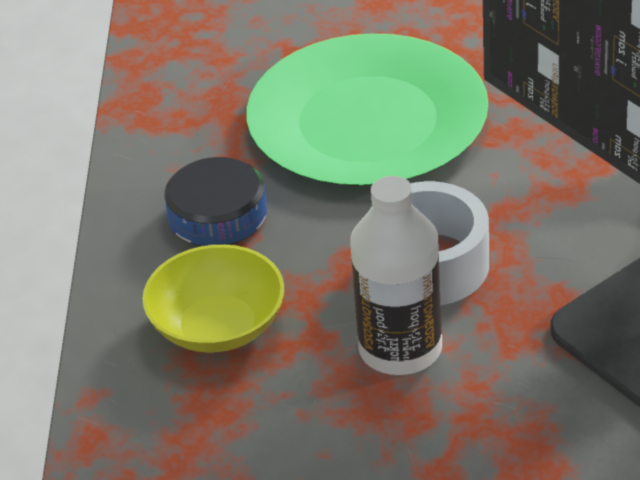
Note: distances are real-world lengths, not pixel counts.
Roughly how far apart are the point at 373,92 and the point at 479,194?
0.169 meters

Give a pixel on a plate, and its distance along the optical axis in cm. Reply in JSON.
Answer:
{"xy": [367, 108], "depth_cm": 183.3}

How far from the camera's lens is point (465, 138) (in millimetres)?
1772

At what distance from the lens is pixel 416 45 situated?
6.156 feet

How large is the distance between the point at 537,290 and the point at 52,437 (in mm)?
407

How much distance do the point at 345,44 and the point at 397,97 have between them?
8.3 cm

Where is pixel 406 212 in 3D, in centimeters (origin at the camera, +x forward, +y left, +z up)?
(150.8, -6.4, 2.0)

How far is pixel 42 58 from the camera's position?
10.407ft

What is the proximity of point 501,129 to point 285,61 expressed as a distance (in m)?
0.214

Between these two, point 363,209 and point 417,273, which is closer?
point 417,273

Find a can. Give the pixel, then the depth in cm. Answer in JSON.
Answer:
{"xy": [215, 201], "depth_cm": 170.3}

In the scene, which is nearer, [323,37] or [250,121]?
[250,121]

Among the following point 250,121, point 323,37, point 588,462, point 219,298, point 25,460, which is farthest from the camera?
point 25,460

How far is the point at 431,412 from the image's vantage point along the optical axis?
155.6 centimetres

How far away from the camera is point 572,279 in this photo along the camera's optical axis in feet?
5.429

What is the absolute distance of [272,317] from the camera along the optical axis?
1.598 metres

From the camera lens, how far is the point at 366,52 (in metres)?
1.880

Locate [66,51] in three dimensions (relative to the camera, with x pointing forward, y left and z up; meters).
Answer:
(3.182, 0.397, 0.295)

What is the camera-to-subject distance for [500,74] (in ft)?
5.363
